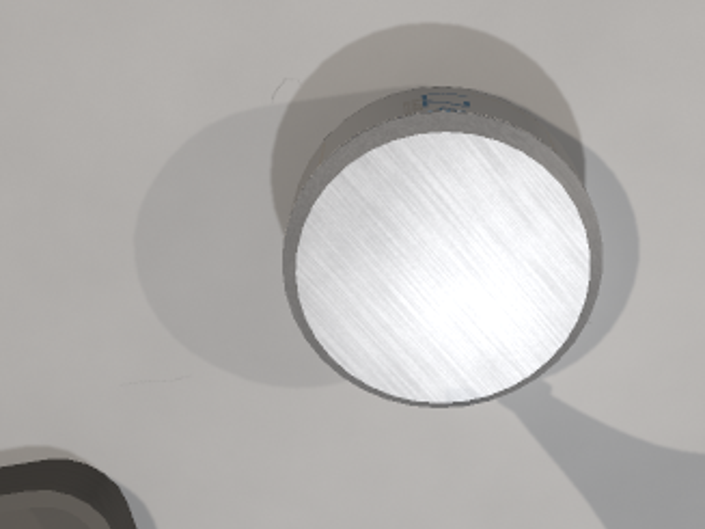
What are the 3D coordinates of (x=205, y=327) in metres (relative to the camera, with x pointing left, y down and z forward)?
(0.045, 0.019, 0.325)

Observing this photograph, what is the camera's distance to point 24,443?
34.5cm

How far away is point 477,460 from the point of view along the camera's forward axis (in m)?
0.340

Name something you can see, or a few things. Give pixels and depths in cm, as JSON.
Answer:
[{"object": "can", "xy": [440, 249], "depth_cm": 27.4}]

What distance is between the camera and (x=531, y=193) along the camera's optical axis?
0.877ft

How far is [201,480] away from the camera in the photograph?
347mm

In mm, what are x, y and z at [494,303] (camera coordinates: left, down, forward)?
(-38, 10, 280)

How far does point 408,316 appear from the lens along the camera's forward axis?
28.2 cm

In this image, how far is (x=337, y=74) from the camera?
29.3 centimetres

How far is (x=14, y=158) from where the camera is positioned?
307 mm

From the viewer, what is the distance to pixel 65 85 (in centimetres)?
29.8
